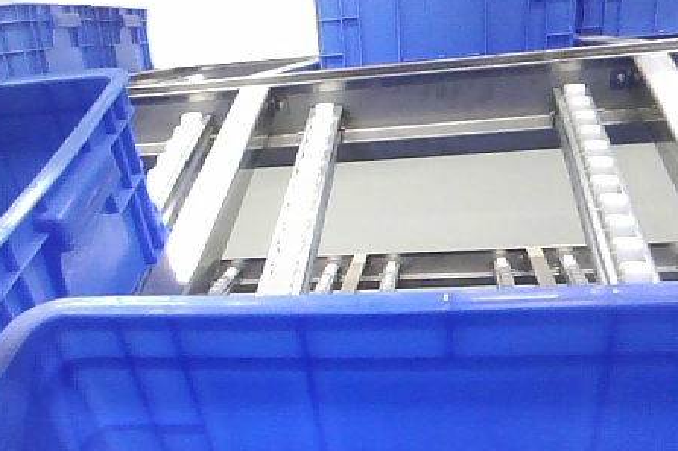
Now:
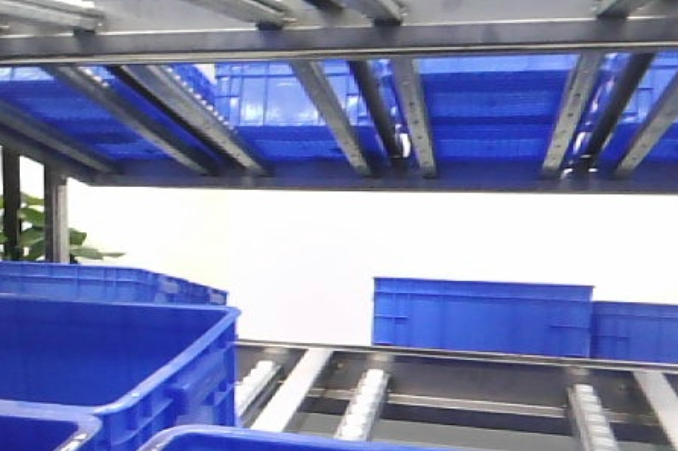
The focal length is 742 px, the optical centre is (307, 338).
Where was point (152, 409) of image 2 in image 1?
[17, 259]
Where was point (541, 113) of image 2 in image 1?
out of view
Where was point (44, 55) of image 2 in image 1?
out of view
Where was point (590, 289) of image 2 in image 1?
out of view
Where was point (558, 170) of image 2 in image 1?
out of view
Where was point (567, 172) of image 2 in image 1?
out of view
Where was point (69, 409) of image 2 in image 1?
out of view
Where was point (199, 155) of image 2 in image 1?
out of view
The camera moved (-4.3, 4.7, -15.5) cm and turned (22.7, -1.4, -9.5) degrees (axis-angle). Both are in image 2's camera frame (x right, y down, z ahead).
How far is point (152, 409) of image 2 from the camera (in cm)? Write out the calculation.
In image 1: (17, 259)
Lens distortion: small
With the camera's turn undone = (17, 259) rotated by (-22.7, 1.4, 9.5) degrees = (23, 510)
Shift in x = 23 - 152 = -129 px
Pixels from centre = 23 - 307 = -284 px
Depth = (focal length × move right - pixels from centre × move ahead) / shift = (742 × (-4.3) - (-284) × (-15.5)) / (-129) = (-3190.6 - 4402) / (-129) = -7592.6 / (-129) = 58.9 cm
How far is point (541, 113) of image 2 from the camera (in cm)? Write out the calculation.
In image 1: out of view, so can't triangulate
Depth ≈ 122.8 cm
